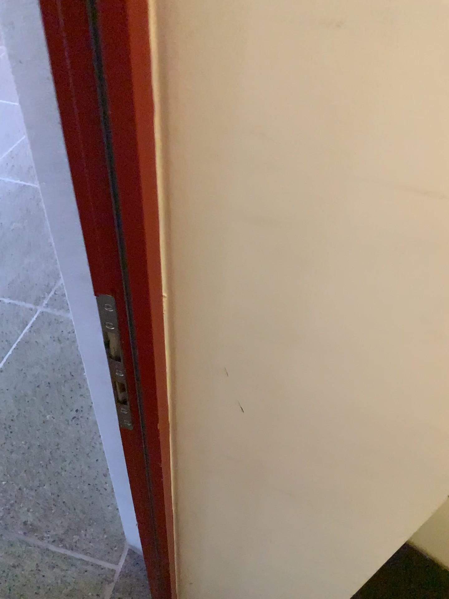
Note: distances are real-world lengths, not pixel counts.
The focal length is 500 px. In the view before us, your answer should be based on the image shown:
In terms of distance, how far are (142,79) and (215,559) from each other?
34.1 inches

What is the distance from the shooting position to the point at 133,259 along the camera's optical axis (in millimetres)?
362

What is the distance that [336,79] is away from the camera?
0.86ft

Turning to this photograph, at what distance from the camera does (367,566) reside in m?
0.73

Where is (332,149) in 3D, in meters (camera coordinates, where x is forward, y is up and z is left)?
(0.29, 0.08, -0.06)

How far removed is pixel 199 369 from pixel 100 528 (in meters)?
1.03

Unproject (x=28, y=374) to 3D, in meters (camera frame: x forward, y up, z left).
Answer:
(1.64, -0.27, 0.64)

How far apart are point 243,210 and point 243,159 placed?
4 cm

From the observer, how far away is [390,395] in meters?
0.43

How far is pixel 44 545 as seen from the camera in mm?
1290

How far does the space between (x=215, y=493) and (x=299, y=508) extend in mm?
119

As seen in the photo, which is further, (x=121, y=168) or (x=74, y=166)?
(x=74, y=166)

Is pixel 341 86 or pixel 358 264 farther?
pixel 358 264

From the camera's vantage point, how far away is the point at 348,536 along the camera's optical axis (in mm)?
668

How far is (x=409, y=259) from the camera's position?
328mm

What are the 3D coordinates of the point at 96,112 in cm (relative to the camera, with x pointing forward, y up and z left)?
(30, 11, 8)

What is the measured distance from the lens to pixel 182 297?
422 mm

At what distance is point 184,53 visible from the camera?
28 centimetres

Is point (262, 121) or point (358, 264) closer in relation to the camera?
point (262, 121)

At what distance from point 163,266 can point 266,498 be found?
1.32 feet

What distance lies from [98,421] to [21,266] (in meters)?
1.31

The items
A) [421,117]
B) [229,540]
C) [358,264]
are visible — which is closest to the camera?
[421,117]

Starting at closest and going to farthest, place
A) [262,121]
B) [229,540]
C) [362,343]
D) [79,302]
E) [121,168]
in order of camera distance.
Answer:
[262,121] < [121,168] < [362,343] < [79,302] < [229,540]
